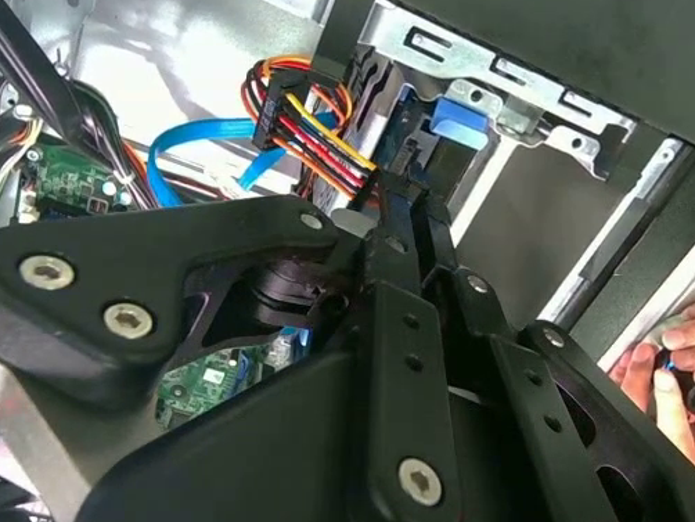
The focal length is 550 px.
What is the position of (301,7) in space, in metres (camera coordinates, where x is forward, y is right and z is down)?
(0.134, -0.011, -0.063)

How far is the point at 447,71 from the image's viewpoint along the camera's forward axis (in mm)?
143

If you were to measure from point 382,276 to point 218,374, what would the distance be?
31.9cm

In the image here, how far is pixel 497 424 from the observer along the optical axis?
0.087m

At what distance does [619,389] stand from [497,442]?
38mm

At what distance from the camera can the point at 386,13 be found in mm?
135

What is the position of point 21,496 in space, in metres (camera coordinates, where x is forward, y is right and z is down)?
(0.370, -0.215, 0.155)

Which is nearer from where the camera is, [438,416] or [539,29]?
[438,416]

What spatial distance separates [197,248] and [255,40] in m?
0.241

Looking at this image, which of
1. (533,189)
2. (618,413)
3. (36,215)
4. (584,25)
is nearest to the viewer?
(618,413)

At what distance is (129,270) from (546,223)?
19.8 cm

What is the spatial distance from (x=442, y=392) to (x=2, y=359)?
2.25 inches

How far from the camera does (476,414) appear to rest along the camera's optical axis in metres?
0.089

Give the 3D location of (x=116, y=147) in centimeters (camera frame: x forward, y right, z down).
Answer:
(24.7, -10.3, -5.1)

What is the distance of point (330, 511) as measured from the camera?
2.50 inches

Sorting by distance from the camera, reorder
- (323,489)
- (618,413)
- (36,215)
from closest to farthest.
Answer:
(323,489)
(618,413)
(36,215)

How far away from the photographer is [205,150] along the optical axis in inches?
12.83

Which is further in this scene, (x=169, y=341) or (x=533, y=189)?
(x=533, y=189)

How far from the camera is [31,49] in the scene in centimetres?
17.9

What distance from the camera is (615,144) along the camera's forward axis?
0.519 ft

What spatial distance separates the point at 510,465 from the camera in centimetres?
7.9

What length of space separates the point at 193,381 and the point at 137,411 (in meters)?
0.349

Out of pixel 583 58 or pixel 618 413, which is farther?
pixel 583 58
